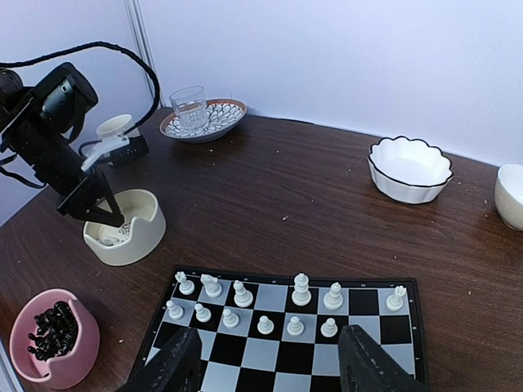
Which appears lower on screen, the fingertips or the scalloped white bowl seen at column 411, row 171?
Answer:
the fingertips
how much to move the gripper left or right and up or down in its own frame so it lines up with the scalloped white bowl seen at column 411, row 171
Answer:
24.2 cm to the right, 4.8 cm down
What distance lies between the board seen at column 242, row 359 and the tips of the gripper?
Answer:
approx. 16.7 cm
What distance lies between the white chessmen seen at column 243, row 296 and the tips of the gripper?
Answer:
approx. 18.5 cm
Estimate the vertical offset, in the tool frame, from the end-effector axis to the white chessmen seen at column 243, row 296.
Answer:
11.6 cm down
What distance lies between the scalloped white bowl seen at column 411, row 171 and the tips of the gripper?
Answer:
approx. 42.0 cm
